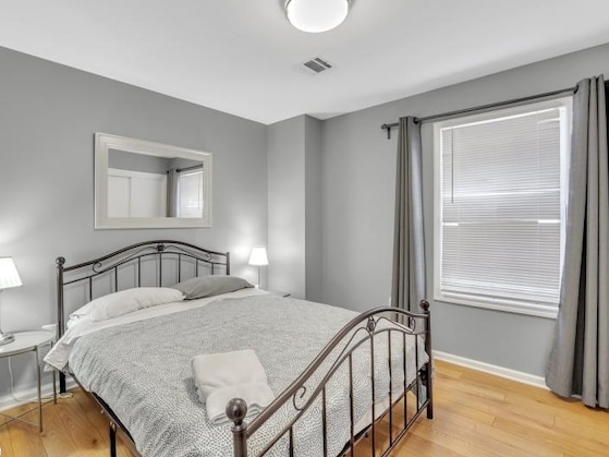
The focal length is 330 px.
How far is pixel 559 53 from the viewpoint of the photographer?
267 centimetres

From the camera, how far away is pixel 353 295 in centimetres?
394

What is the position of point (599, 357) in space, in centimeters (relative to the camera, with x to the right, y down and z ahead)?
(209, 91, 243)

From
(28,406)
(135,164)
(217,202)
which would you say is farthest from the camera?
(217,202)

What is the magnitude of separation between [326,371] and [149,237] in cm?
232

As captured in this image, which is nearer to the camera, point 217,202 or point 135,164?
point 135,164

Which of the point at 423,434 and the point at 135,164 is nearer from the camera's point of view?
the point at 423,434

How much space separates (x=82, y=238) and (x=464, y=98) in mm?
3652

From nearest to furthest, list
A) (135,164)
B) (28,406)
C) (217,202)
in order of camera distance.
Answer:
(28,406) < (135,164) < (217,202)

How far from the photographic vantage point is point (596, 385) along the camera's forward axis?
2.45m

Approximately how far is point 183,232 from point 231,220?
640 mm

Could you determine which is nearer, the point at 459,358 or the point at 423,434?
the point at 423,434

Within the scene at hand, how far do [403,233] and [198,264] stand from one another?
219cm

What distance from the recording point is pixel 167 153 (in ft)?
10.8

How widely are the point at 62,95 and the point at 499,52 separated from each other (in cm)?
350

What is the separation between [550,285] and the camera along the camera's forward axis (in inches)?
109

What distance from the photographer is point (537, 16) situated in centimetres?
219

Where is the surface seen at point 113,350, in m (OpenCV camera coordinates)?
(-1.10, 0.70, 1.85)

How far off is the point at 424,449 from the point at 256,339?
120 cm

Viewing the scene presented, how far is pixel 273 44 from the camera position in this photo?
2.41 m

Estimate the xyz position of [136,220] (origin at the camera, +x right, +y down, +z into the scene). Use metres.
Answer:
(-1.58, -0.07, 3.04)

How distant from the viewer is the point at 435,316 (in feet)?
11.1

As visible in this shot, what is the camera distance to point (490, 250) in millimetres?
3061
